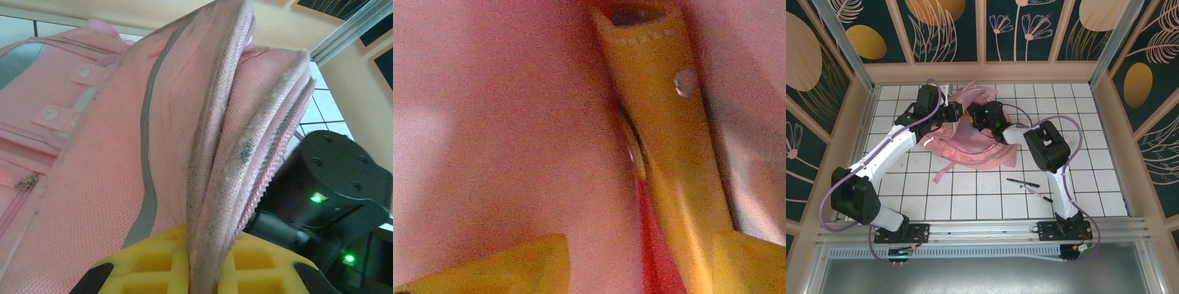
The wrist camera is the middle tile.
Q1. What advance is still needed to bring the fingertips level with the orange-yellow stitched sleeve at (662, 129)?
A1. 0.8 centimeters

